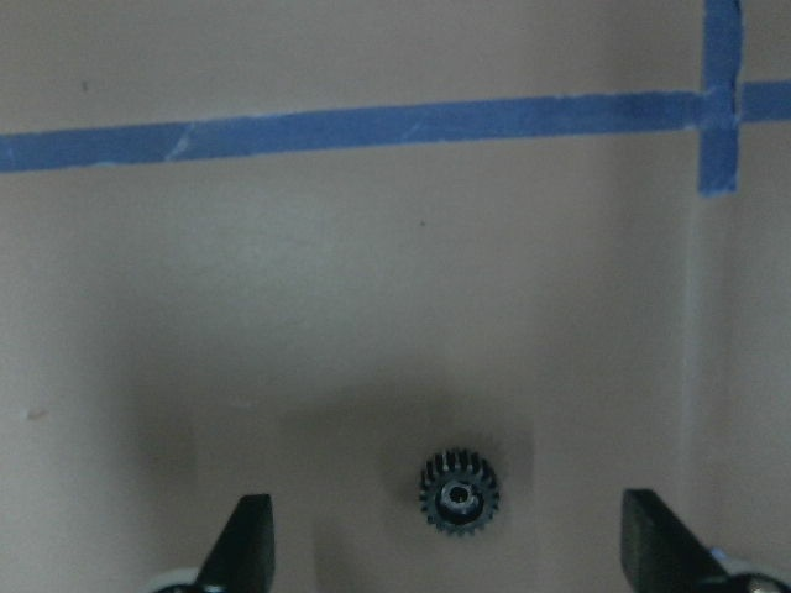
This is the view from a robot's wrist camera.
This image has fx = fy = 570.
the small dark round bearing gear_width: 2.2 centimetres
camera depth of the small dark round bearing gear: 15.9 centimetres
